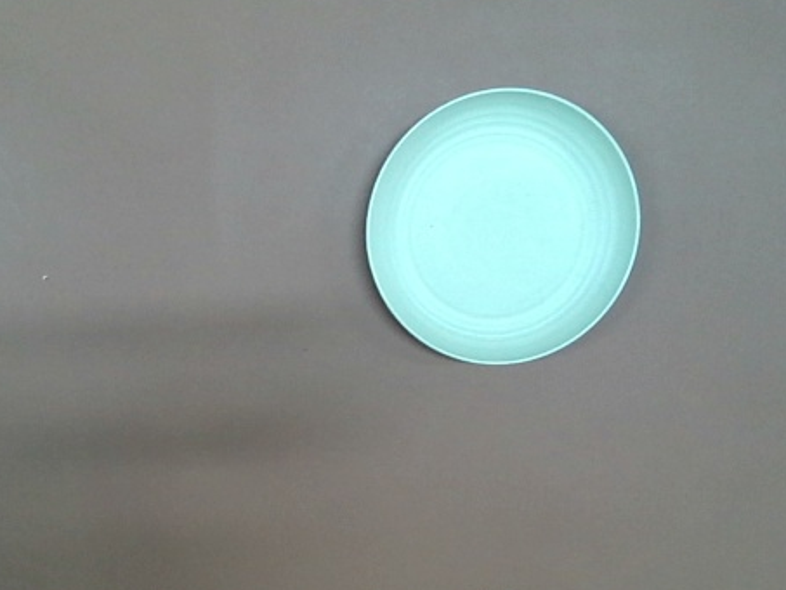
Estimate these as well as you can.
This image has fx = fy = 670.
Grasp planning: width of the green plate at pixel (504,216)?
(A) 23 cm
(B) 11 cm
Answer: A
